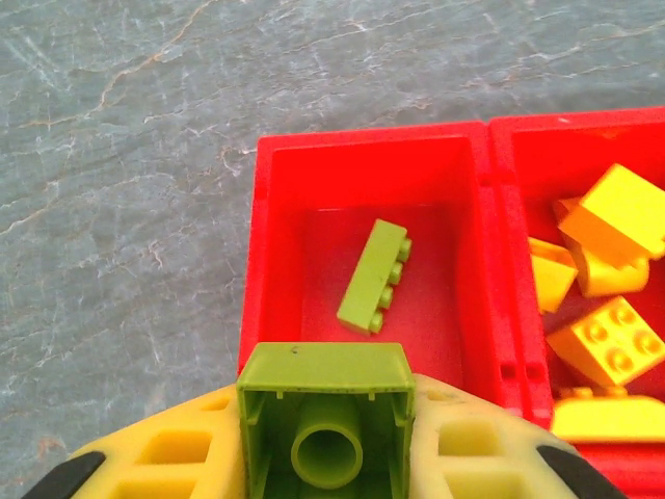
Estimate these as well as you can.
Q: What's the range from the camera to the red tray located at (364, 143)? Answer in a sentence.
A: From the viewpoint of this photo, the red tray located at (364, 143) is 21.2cm away.
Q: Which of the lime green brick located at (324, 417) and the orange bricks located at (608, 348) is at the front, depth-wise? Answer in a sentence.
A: When the lime green brick located at (324, 417) and the orange bricks located at (608, 348) are compared by distance to the camera, the closer is the lime green brick.
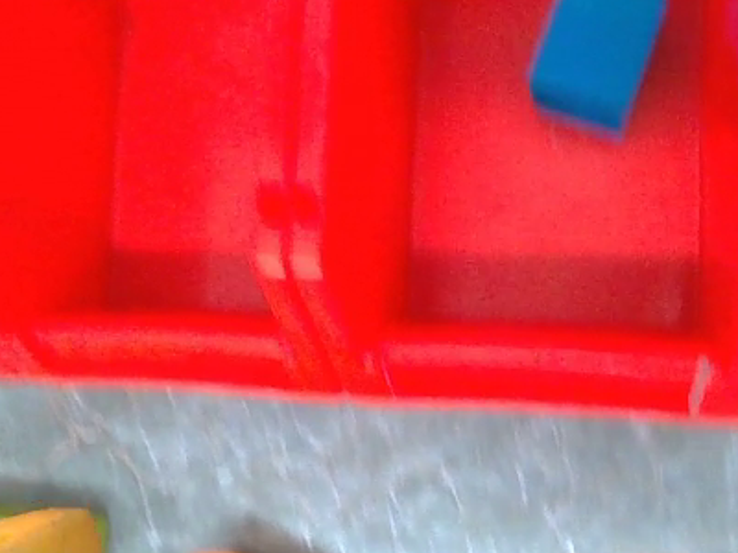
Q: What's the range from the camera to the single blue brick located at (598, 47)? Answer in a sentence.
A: From the viewpoint of this photo, the single blue brick located at (598, 47) is 20.6cm away.
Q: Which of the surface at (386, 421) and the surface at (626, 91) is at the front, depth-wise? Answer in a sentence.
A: When the surface at (386, 421) and the surface at (626, 91) are compared by distance to the camera, the closer is the surface at (626, 91).
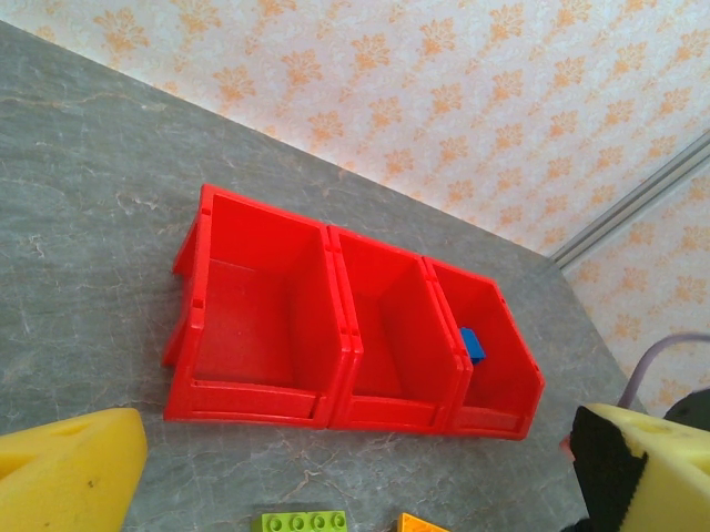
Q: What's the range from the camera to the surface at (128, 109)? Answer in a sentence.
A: From the viewpoint of this photo, the surface at (128, 109) is 49.3cm away.
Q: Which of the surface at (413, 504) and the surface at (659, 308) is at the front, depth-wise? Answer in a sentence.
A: When the surface at (413, 504) and the surface at (659, 308) are compared by distance to the camera, the closer is the surface at (413, 504).
